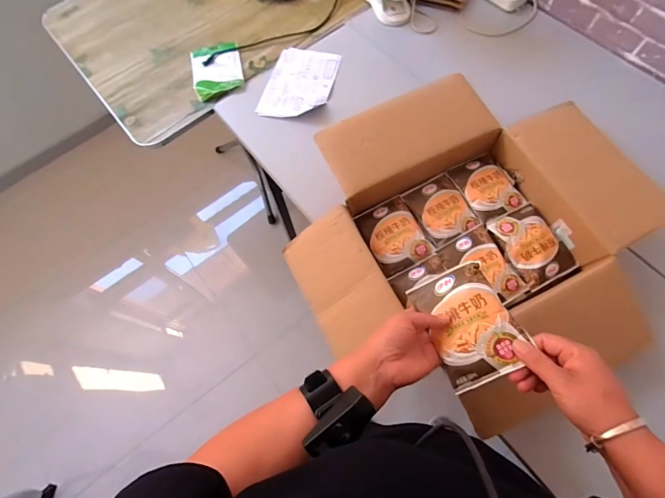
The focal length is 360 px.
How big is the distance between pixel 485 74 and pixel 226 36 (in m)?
0.635

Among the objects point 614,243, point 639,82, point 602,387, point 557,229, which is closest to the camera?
point 602,387

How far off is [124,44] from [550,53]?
3.360 feet

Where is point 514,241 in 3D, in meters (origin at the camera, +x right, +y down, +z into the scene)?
(0.305, -0.013, 0.596)

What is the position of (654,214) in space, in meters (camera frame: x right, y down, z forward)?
(0.475, -0.052, 0.527)

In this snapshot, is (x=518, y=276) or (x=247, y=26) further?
(x=247, y=26)

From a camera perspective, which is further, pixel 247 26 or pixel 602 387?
pixel 247 26

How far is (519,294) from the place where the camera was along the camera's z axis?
58.6cm

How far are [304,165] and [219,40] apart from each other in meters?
0.396

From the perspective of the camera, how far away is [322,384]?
1.204 ft

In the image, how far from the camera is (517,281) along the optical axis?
1.906ft

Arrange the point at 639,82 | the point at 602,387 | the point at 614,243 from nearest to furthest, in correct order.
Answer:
1. the point at 602,387
2. the point at 614,243
3. the point at 639,82

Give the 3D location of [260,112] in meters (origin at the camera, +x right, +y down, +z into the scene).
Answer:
(-0.160, -0.302, 0.790)

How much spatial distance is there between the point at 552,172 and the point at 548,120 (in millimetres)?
89

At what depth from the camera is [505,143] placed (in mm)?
628

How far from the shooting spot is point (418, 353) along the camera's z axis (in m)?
0.404

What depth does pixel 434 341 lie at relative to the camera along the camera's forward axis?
0.429 m

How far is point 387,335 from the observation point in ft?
1.282

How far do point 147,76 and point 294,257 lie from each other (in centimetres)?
64.0

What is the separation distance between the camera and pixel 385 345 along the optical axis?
38.7cm

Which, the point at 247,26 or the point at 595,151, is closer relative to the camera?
the point at 595,151

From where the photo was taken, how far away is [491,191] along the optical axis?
0.634m

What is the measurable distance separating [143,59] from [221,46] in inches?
7.68
